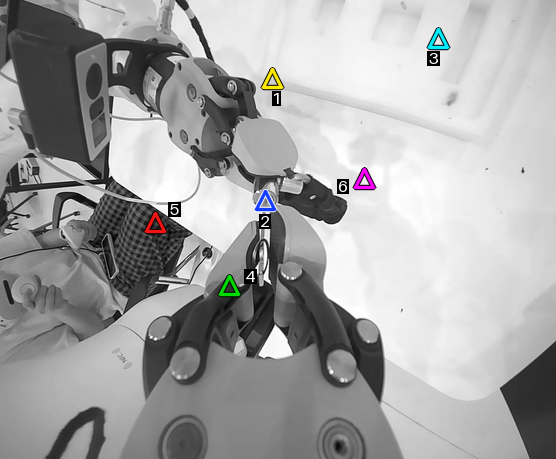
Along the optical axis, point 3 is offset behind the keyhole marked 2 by 7.2 cm.
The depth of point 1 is 31.0 cm.
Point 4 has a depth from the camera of 8.3 cm.
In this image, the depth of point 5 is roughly 63.1 cm.
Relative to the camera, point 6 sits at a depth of 32.3 cm.
